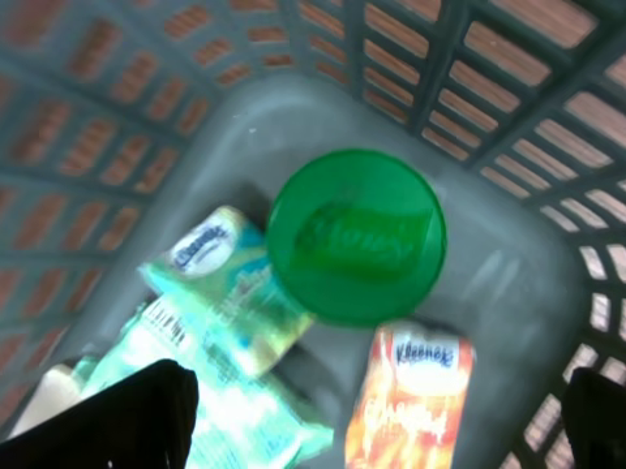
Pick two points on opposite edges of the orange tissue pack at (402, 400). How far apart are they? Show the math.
Actual span ~ 5.1 cm
Edges: (362, 392), (461, 414)
Span in pixels = sqrt((461 - 362)**2 + (414 - 392)**2) = 101 px
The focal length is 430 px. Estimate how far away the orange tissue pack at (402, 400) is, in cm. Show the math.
Depth = focal length * actual span / span in pixels = 430 * 5.1 / 101 = 21.7 cm
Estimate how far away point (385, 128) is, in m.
0.24
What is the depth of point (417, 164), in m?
0.24
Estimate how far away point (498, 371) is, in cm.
23.7
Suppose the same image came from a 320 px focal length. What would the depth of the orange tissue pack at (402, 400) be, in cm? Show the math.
Depth = focal length * actual span / span in pixels = 320 * 5.1 / 101 = 16.2 cm
